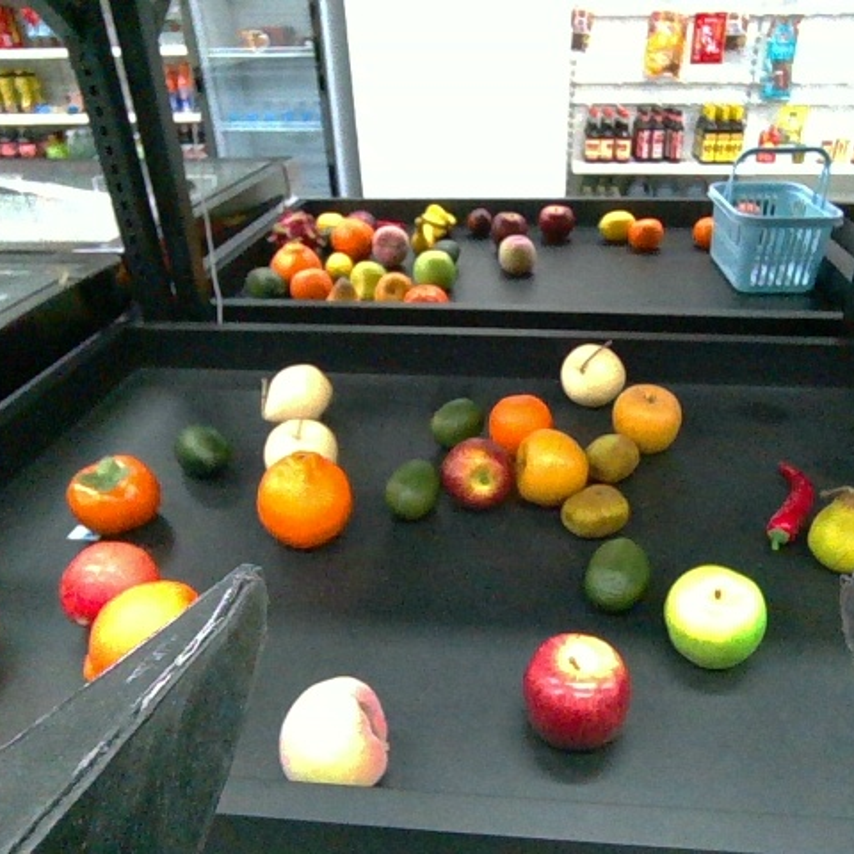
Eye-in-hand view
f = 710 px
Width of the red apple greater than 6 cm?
yes

